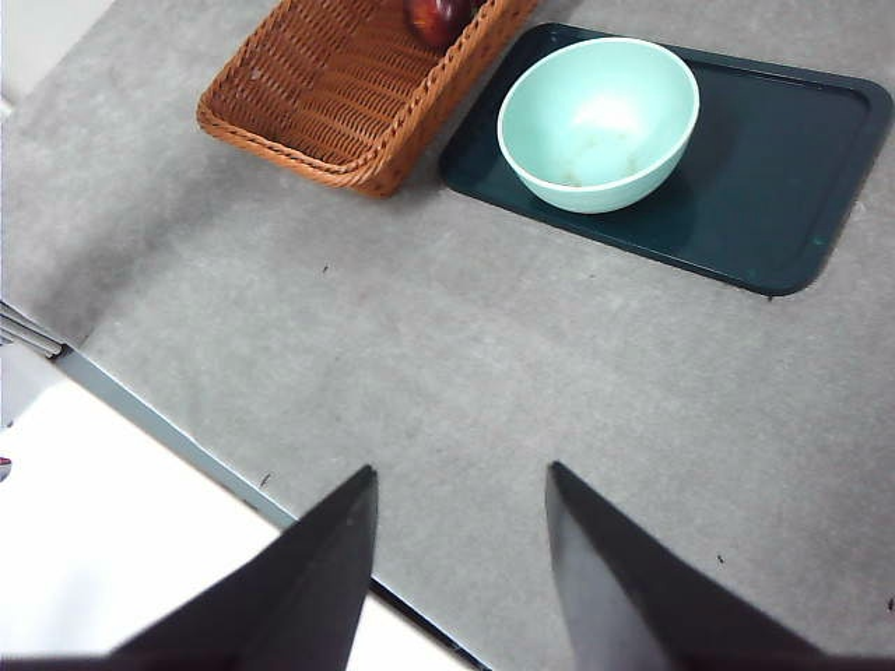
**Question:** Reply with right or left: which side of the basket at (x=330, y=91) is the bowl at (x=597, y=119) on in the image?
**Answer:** Right

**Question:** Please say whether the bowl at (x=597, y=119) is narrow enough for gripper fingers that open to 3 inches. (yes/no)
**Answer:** No

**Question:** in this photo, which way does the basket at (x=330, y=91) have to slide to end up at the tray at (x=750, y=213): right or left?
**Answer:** Right

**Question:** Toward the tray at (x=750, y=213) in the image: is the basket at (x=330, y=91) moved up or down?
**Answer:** Down

